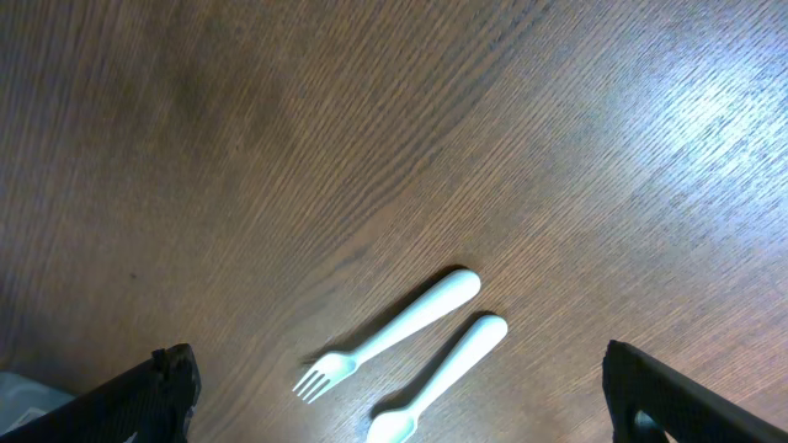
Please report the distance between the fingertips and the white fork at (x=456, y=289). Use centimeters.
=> roughly 15.7 centimeters
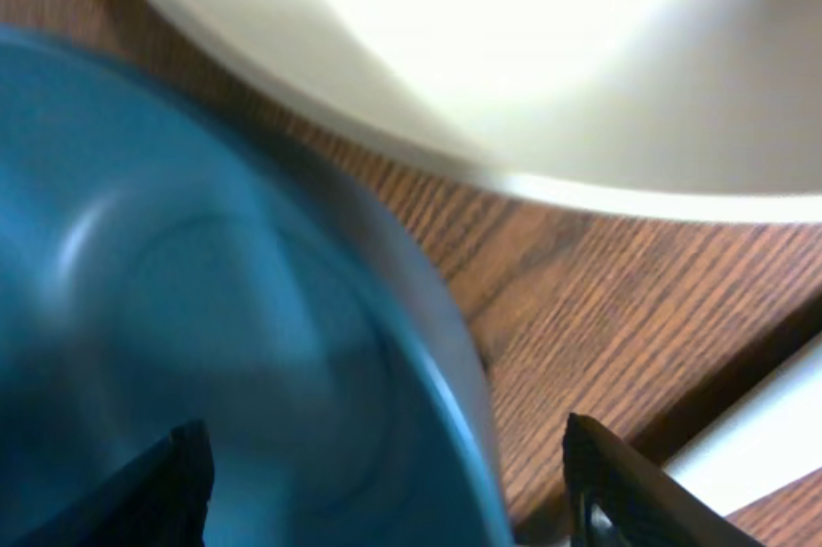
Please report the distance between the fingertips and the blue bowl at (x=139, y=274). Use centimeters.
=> roughly 9.1 centimeters
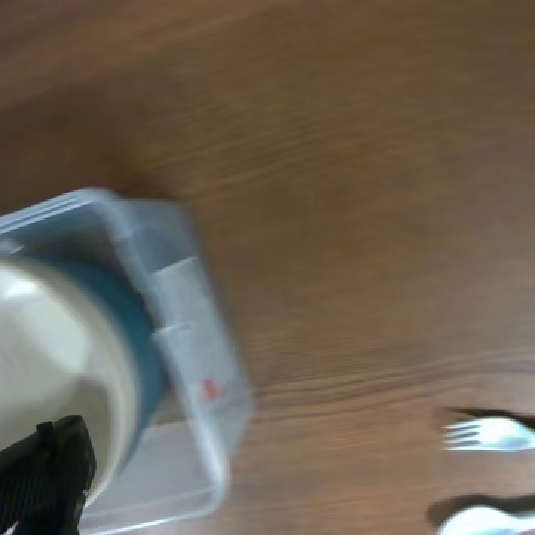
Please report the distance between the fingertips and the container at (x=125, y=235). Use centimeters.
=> roughly 18.0 centimeters
